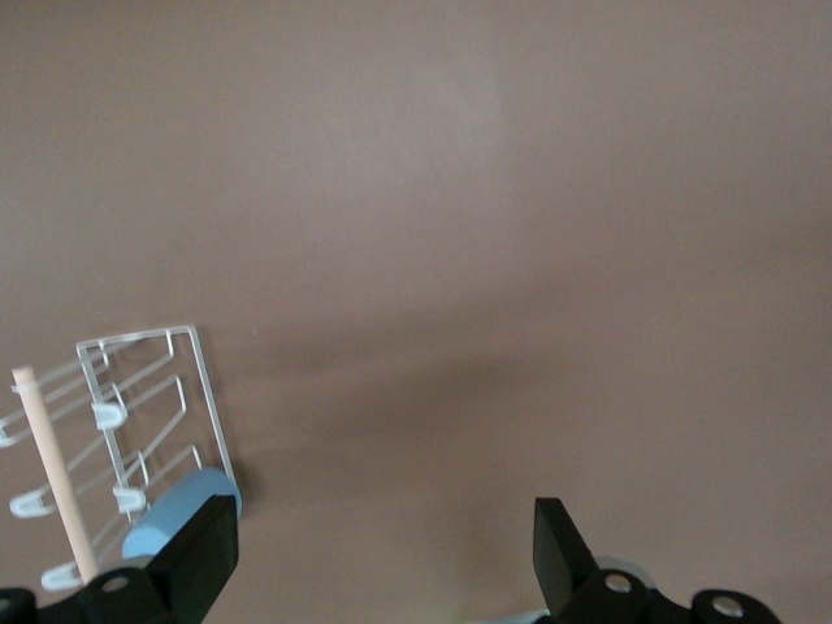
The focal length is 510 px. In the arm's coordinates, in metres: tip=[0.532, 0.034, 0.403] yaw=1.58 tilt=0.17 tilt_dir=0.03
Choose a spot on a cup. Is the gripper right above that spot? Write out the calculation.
Cup: at (163, 521)
Going straight down, the gripper lands at: (408, 281)
Error right in the image ~ -0.230 m
Error up in the image ~ -0.192 m
Image right, in the arm's axes = (cos(yaw), sin(yaw)) = (cos(1.58), sin(1.58)) = (-0.009, 1.000)
Image up, in the arm's axes = (-sin(yaw), cos(yaw)) = (-1.000, -0.009)
Move = error right * image right + error up * image up = -0.230 * (-0.009, 1.000) + (-0.192) * (-1.000, -0.009) = (0.194, -0.228) m
Goal = tip + move = (0.532, 0.034) + (0.194, -0.228) = (0.726, -0.194) m
Distance to move = sqrt(0.194**2 + (-0.228)**2) = 0.299 m
Lined up (within 0.02 m)? 0.299 >= 0.02, so no
